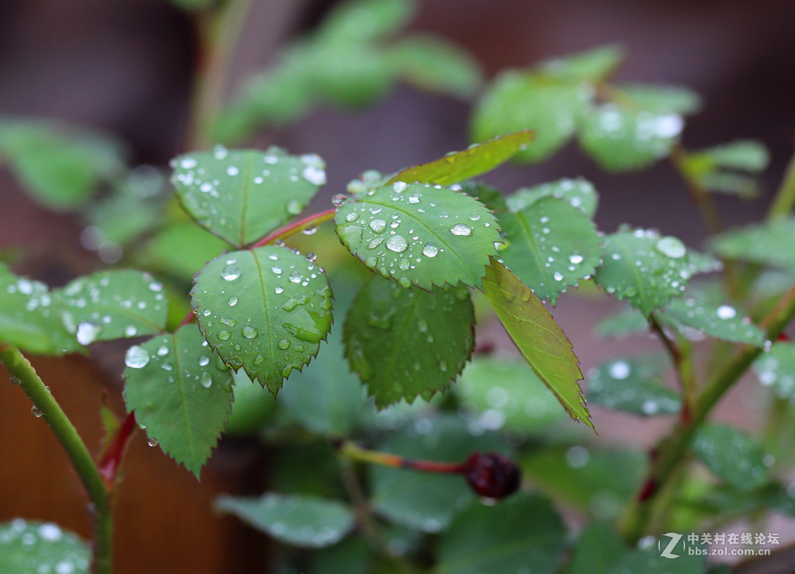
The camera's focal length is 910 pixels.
How far would I have to move to get from the surface at column 611, row 390 to the red rose bud at column 491, row 475 in a straight line (cm)? No need to be exact.
=> 3 centimetres
In this picture, how far from the camera is the red rose bud at column 491, row 475 (cm)? No need to be exact.
=> 18 centimetres
For this photo, is the surface at column 500, row 467 or the small green leaflet at column 537, row 337 closer to the camera?
=> the small green leaflet at column 537, row 337
From the camera's viewpoint, is the surface at column 611, row 390 closer in than the surface at column 177, row 361? (Y/N)
=> N
What's the depth of the surface at column 256, row 334 in this frame (cm)? No need to be exact.
=> 13 centimetres
Please determine how far apart the surface at column 500, row 467 and the small green leaflet at column 537, row 337 are. Report lengths in cm. No need to be exact.
=> 5 centimetres
